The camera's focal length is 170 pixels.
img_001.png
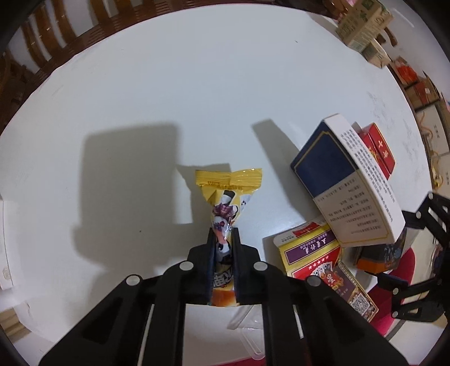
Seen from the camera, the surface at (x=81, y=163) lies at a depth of 12.4cm.
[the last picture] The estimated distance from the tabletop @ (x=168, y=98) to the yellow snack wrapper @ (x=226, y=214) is 11.3cm.
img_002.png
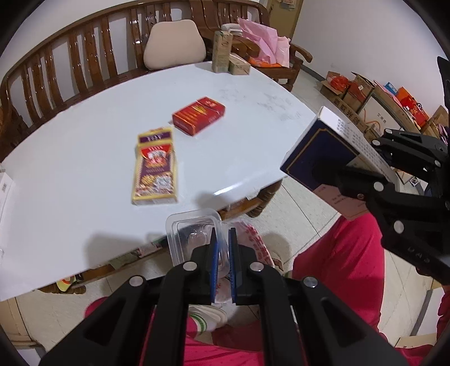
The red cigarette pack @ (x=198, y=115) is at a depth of 28.2cm.
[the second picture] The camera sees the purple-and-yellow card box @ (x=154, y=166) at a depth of 22.5cm.
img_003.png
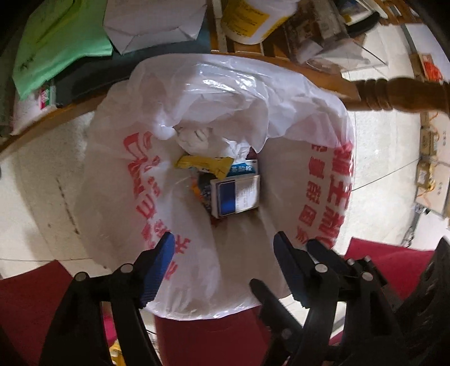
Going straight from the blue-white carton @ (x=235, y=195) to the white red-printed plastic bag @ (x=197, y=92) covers 20.1cm.
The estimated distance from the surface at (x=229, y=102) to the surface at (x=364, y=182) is 63.6cm.
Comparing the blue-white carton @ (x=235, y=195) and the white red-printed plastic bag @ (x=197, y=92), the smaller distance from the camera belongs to the white red-printed plastic bag.
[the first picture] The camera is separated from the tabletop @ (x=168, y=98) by 13.4cm.
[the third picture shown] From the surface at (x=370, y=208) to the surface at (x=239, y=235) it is 68.2cm.
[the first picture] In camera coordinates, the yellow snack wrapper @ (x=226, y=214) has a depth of 9.8cm.
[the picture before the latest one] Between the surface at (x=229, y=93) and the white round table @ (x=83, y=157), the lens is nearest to the white round table @ (x=83, y=157).
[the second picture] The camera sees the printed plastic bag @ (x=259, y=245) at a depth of 51.2cm.
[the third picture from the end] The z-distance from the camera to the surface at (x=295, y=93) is 14.2cm.
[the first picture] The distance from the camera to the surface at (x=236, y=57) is 14.2cm.
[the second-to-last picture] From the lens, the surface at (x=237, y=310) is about 57.0cm away.
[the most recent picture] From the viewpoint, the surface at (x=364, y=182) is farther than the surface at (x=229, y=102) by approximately 36.6cm.
